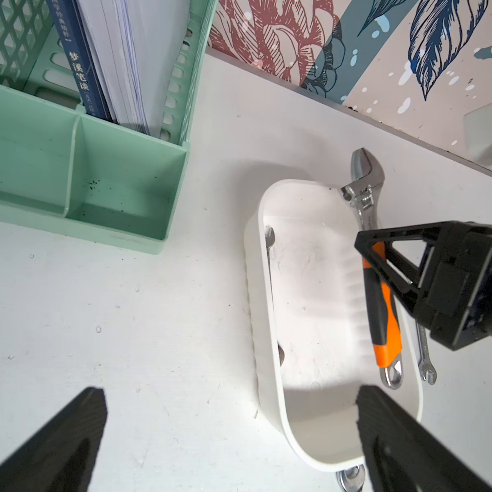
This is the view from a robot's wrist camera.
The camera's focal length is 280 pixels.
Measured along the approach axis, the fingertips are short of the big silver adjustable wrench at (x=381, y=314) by 0.12m.
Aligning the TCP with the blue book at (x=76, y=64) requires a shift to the left.
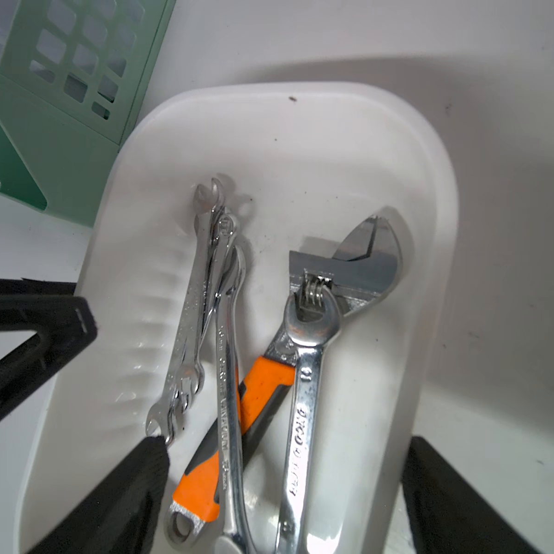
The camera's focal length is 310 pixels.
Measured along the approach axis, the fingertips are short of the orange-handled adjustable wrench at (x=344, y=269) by 0.07m.
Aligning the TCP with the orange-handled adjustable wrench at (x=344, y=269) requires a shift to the right.
